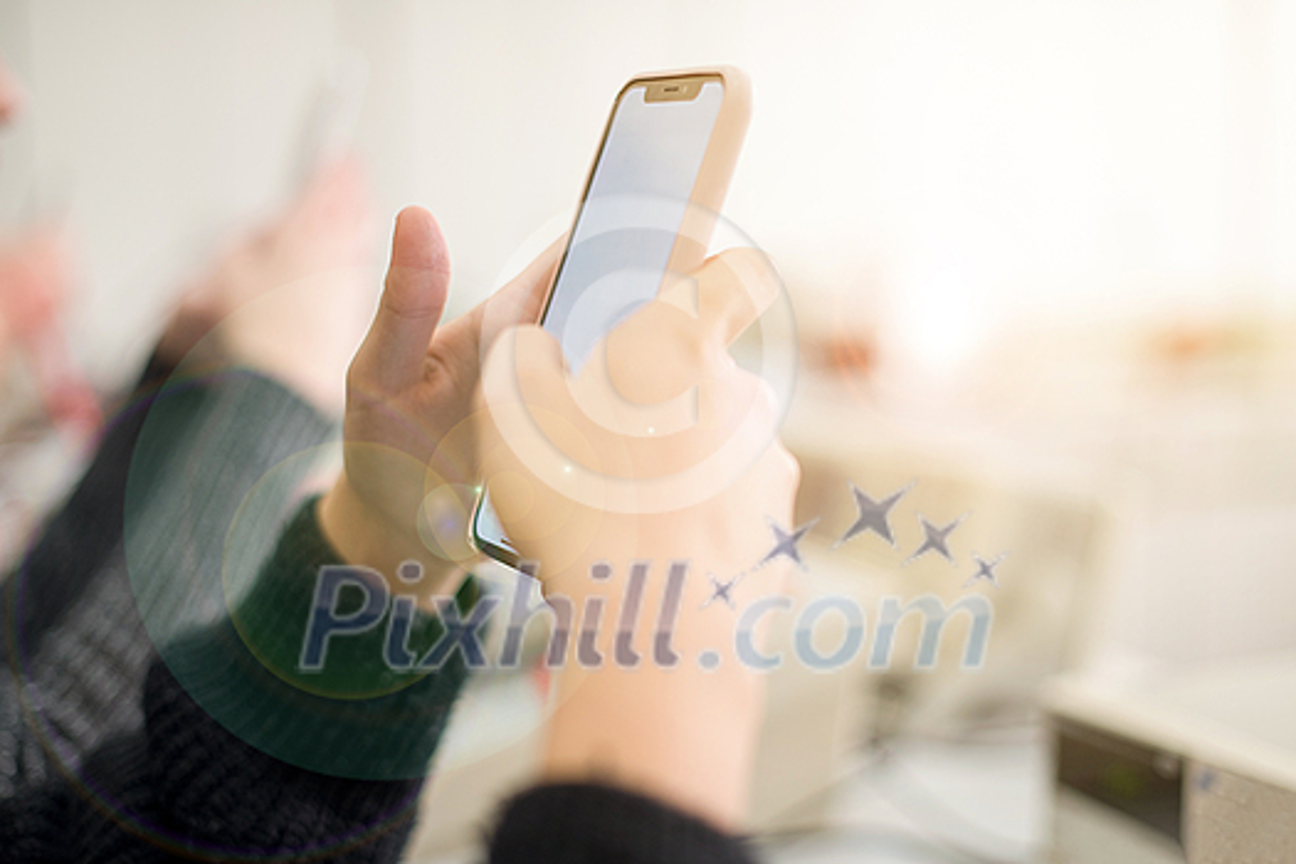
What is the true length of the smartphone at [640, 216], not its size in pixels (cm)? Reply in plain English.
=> The length of the smartphone at [640, 216] is about 14.1 centimetres.
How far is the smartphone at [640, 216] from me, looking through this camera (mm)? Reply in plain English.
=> The distance from the camera to the smartphone at [640, 216] is 250 millimetres.
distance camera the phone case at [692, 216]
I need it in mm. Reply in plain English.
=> The camera sees the phone case at [692, 216] at a depth of 243 millimetres.
